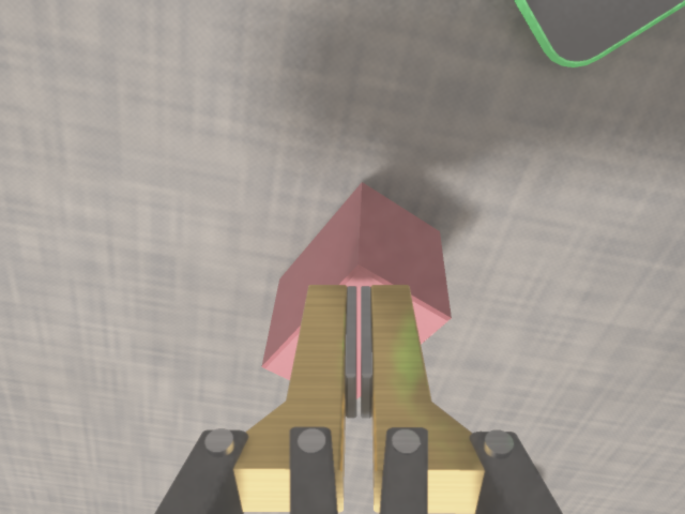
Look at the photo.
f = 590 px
At what distance from the camera does the block near (360, 258) appear (centimeters)?

14.9 cm.

Give the depth of point (206, 241) relative to the camera. Report lengths in centimeters.

19.5 cm.

Tell me how far into the scene point (64, 273) sits, measured from the camera. Report lengths in centimeters.

20.7 cm.

How far is it from point (561, 460) over to the block near (360, 258) (centimeters)?

17.2 cm.

Let me know the depth of point (283, 160). Report lengths in centimeters.

17.5 cm.

Okay, point (561, 460) versus point (517, 155): which one's closer to the camera?

Point (517, 155).

How far does point (147, 202) lie from the point of view of this shot (centimeters)?

18.7 cm.

depth of point (169, 471)
Report lengths in centimeters.

28.2 cm.

